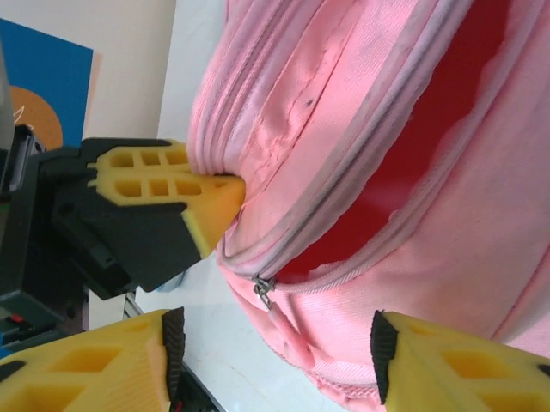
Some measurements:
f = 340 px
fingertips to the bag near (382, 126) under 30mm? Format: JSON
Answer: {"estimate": false}
